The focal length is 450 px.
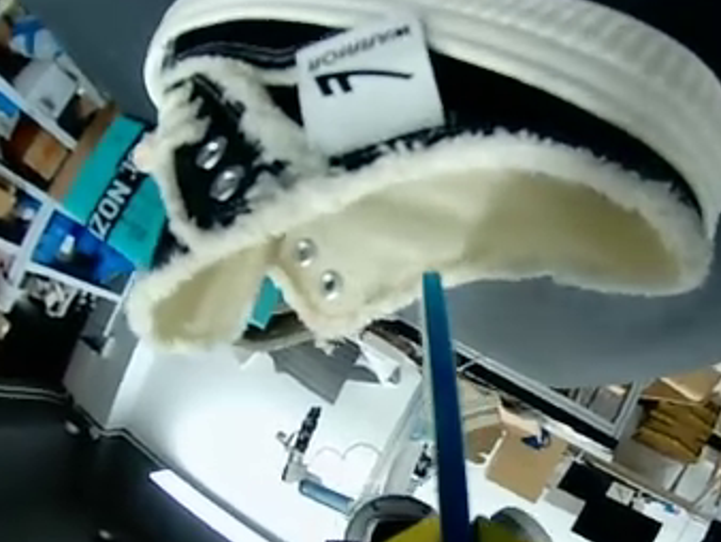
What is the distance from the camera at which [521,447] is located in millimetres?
1618

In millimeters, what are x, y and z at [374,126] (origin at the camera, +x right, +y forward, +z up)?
(2, 108, 36)

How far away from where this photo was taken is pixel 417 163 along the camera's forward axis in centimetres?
10.1

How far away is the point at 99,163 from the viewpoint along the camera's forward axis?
20.26 inches

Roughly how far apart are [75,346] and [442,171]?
4850 mm

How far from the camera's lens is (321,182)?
0.346 ft

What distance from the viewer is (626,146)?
8.7 centimetres

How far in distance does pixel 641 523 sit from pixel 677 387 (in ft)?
4.995

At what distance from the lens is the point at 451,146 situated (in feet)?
0.320

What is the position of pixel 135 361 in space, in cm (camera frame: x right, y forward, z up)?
(-212.5, 373.7, -73.2)

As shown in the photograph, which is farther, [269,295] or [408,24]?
[269,295]

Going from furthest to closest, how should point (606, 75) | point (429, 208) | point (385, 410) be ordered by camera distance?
point (385, 410), point (429, 208), point (606, 75)

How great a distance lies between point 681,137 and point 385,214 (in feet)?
0.365

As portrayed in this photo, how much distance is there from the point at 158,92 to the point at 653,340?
0.328 meters

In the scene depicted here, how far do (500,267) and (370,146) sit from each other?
7.0 cm

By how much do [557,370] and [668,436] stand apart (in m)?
2.472

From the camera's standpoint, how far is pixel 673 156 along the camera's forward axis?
8.4cm

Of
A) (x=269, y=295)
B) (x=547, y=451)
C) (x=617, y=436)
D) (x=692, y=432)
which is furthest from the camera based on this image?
(x=692, y=432)

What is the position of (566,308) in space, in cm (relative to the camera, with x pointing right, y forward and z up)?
(15.2, 30.8, -2.5)

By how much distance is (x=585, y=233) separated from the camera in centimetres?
12.4

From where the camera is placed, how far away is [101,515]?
3274mm

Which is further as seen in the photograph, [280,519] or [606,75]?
[280,519]

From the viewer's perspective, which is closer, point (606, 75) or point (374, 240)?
point (606, 75)
